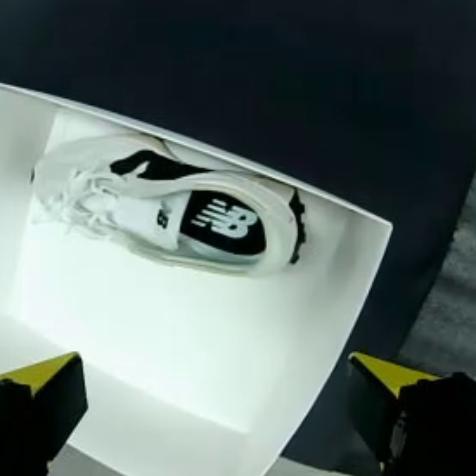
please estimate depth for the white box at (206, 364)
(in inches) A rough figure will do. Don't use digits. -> Sixteen inches.
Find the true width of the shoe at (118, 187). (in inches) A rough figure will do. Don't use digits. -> Three inches.
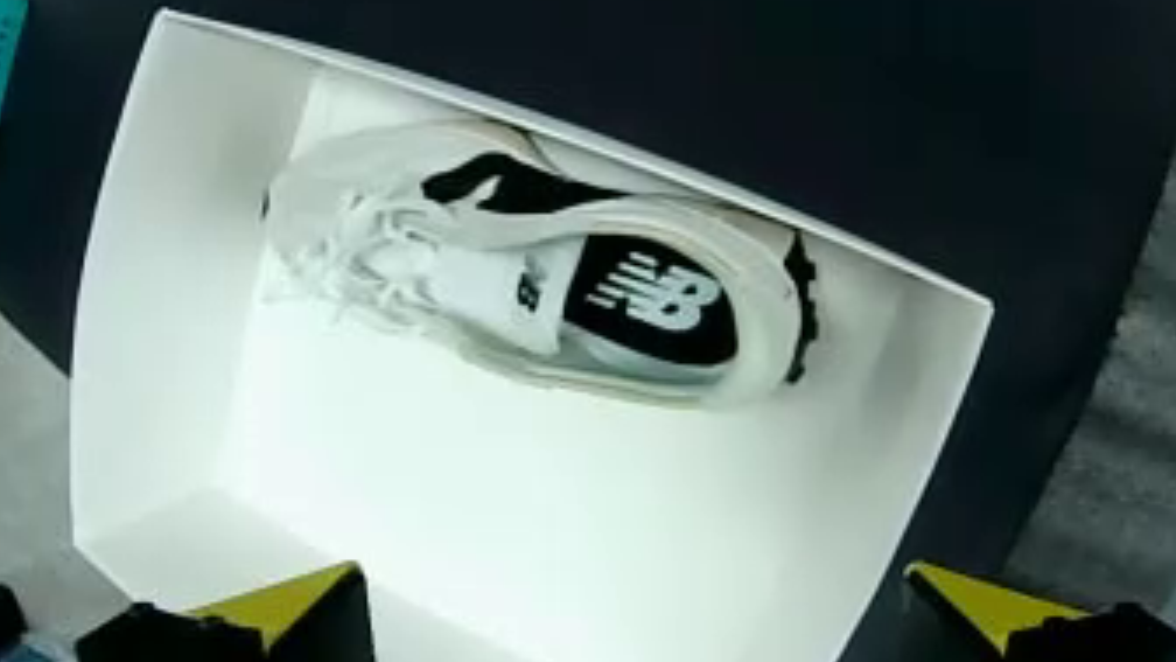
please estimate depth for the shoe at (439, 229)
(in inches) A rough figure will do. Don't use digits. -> Twelve inches.
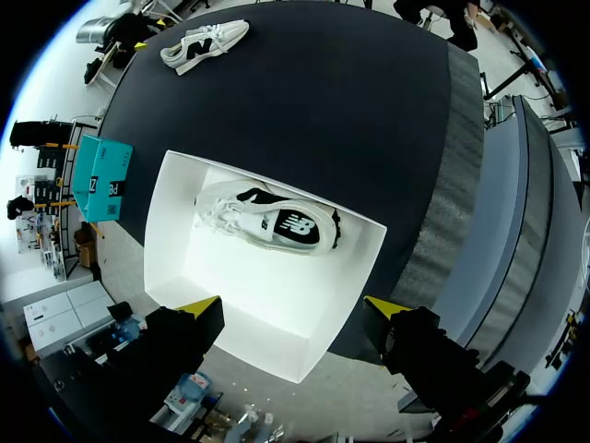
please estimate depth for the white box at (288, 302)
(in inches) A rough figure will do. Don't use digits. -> Sixteen inches.
